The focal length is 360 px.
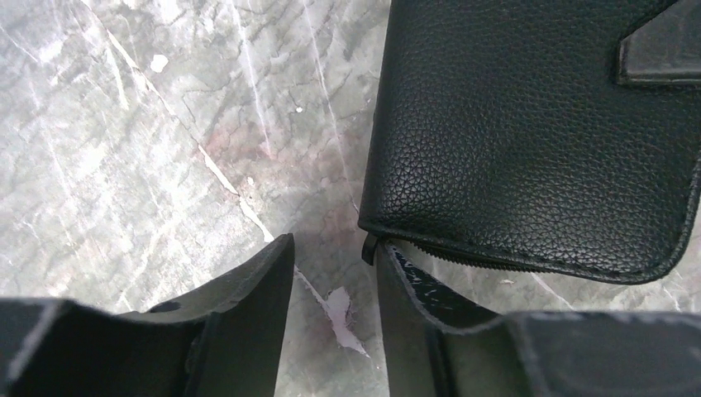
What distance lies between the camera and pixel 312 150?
0.151 meters

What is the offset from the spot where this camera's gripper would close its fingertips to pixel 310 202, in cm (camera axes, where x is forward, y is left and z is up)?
(0.4, 1.1, 1.7)

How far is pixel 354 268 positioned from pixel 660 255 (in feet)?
0.346

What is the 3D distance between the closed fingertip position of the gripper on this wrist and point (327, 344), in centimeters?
4.7

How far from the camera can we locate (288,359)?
158mm

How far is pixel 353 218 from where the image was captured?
0.154 metres

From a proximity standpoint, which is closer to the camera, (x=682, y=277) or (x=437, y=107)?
(x=437, y=107)

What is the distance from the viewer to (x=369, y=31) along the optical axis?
149mm

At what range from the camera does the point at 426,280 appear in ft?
0.312

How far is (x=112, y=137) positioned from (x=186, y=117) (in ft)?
0.104

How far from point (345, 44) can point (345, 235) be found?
81 millimetres

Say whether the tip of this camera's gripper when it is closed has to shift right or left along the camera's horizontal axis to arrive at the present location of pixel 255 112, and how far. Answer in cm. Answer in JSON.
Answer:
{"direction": "left", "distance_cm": 3.3}

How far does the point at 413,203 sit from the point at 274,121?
68 mm

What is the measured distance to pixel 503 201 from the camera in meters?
0.119

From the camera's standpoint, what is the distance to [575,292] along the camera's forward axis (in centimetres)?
16.2

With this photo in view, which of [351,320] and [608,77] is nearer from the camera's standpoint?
[608,77]

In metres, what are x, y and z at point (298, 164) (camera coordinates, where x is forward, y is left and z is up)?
(0.152, 0.022, 0.016)

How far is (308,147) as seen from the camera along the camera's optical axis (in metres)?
0.151

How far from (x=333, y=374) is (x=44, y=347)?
143 millimetres

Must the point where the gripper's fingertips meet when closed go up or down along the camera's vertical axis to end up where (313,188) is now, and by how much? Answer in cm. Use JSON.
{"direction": "up", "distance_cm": 2.3}

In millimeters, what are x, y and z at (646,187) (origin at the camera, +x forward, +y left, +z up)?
(108, -91, 4)

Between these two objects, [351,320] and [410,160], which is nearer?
[410,160]

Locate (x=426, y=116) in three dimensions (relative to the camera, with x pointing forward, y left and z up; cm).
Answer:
(12.2, -2.7, 2.9)

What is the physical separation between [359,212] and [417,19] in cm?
7.7

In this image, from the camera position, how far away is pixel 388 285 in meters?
0.110
